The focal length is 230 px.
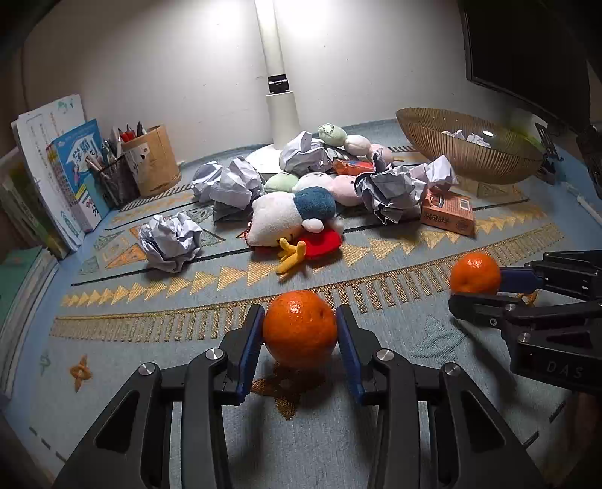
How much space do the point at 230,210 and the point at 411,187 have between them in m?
0.18

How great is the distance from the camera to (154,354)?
138mm

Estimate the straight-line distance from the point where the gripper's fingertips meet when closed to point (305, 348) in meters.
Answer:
0.04

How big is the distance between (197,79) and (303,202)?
366 mm

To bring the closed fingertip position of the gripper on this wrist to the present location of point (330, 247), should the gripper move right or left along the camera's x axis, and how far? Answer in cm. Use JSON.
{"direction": "right", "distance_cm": 2.5}

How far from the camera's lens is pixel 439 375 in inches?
2.50

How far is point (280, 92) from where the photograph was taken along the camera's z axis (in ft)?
1.00

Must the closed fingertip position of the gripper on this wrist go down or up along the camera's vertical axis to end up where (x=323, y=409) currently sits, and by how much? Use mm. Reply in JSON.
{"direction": "down", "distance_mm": 52}

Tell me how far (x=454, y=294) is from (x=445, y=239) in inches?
3.20

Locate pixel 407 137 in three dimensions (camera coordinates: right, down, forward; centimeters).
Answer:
(16.3, -17.0, 28.8)

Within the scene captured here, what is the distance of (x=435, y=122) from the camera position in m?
0.35

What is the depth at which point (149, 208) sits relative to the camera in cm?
32.9

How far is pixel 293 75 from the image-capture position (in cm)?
33.8

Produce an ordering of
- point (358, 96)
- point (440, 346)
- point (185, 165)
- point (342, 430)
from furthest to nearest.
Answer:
point (185, 165)
point (358, 96)
point (440, 346)
point (342, 430)

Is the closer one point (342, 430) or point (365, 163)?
point (342, 430)

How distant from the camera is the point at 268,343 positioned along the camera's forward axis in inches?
4.05

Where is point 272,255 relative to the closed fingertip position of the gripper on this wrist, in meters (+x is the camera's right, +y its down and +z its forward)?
(-0.022, -0.031, 0.071)

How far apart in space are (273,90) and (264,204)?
23.7cm

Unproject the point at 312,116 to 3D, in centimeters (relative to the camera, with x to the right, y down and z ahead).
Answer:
(2.6, -26.1, 39.6)

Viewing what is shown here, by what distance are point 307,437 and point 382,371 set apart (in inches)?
2.59

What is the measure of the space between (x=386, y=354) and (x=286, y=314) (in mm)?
48

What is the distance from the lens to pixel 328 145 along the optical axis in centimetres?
30.1

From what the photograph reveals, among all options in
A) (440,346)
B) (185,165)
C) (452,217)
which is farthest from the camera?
(185,165)

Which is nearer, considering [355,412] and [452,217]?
[355,412]

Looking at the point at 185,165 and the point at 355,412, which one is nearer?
the point at 355,412

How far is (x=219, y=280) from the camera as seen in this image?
189 millimetres

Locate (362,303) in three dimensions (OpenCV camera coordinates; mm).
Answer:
(45, 36, 153)
